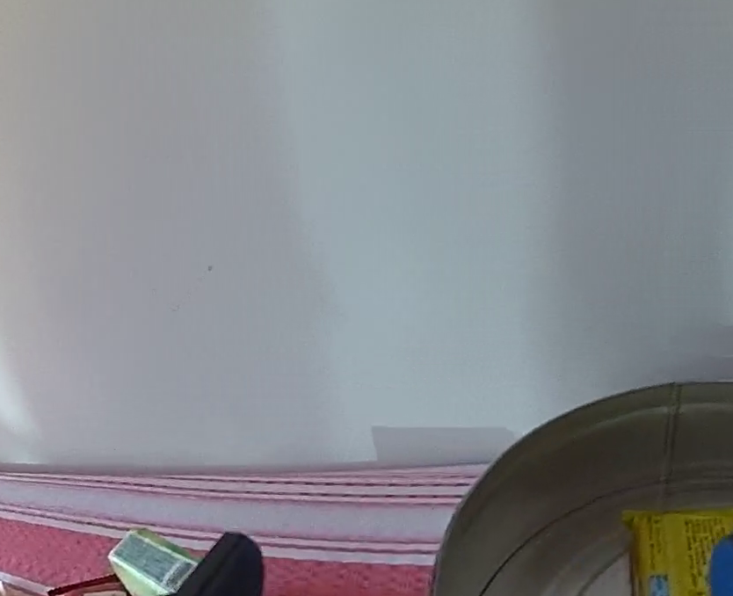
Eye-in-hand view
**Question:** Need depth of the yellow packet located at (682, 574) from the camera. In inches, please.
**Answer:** Approximately 6.8 inches.

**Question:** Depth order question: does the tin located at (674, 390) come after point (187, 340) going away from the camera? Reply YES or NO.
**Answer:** NO.

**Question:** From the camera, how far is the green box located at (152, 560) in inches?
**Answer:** Approximately 8.5 inches.

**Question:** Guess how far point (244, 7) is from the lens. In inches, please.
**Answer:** Approximately 10.9 inches.

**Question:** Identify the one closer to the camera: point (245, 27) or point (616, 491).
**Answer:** Point (616, 491).

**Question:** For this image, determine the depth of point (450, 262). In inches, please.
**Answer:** Approximately 11.8 inches.

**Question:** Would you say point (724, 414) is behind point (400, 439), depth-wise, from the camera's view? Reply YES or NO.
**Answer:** NO.

